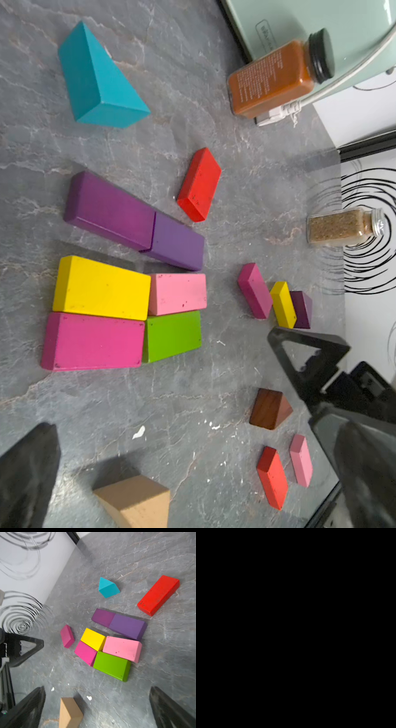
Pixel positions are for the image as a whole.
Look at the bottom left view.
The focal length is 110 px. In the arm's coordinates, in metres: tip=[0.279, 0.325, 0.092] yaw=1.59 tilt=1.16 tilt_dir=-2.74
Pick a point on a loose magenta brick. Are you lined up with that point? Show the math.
Loose magenta brick: at (67, 636)
Spot straight below the gripper: (138, 696)
Error right in the picture: about -0.154 m
Error up in the picture: about 0.128 m
Picture right, in the arm's axes = (cos(yaw), sin(yaw)) = (cos(1.59), sin(1.59)) = (-0.019, 1.000)
Picture up, in the arm's axes = (-sin(yaw), cos(yaw)) = (-1.000, -0.019)
Move = error right * picture right + error up * picture up = -0.154 * (-0.019, 1.000) + 0.128 * (-1.000, -0.019) = (-0.125, -0.156) m
Goal = tip + move = (0.279, 0.325) + (-0.125, -0.156) = (0.154, 0.169) m
Distance to move = sqrt((-0.125)^2 + (-0.156)^2) = 0.200 m
Lined up (within 0.02 m)? 0.200 >= 0.02, so no
